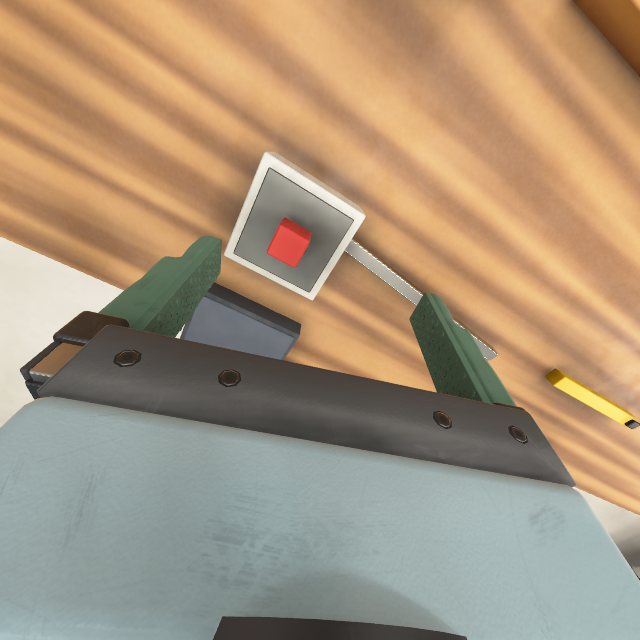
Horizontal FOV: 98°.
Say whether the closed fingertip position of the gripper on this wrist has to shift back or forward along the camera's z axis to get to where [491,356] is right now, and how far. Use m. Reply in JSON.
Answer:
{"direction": "forward", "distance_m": 0.216}

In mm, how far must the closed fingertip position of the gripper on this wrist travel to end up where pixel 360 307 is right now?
206

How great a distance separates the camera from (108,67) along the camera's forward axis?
0.232m

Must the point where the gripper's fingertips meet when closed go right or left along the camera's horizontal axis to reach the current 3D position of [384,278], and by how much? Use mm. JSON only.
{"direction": "right", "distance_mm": 71}

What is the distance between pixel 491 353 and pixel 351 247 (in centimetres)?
24.1

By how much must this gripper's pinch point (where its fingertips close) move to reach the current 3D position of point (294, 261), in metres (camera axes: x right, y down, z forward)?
(-0.024, -0.029, 0.082)

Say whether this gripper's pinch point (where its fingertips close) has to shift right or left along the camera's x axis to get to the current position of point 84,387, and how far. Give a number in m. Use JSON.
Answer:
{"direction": "left", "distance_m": 0.044}

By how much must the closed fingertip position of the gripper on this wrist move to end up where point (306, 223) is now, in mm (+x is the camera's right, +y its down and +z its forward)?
(-14, -66, 95)

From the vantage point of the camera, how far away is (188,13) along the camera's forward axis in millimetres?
215

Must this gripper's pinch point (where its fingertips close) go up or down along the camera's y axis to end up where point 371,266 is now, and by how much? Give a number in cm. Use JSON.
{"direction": "up", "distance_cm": 3.8}

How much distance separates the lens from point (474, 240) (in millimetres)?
305

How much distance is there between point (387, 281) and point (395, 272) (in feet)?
0.043

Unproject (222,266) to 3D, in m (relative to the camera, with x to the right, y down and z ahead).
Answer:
(-0.115, -0.063, 0.324)

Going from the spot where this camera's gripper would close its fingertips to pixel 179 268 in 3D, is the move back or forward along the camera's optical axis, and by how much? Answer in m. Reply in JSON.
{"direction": "back", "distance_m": 0.045}

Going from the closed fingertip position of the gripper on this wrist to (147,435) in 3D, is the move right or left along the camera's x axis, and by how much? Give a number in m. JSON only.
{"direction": "left", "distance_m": 0.030}

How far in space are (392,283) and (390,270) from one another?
0.016 meters

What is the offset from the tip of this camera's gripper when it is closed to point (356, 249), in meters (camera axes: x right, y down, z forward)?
(0.037, -0.055, 0.142)

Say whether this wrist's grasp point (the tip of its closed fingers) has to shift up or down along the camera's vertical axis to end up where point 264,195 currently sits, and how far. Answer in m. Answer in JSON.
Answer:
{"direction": "up", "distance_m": 0.086}

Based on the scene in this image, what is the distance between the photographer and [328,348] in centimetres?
38.6

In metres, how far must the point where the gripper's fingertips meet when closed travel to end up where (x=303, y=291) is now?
0.135
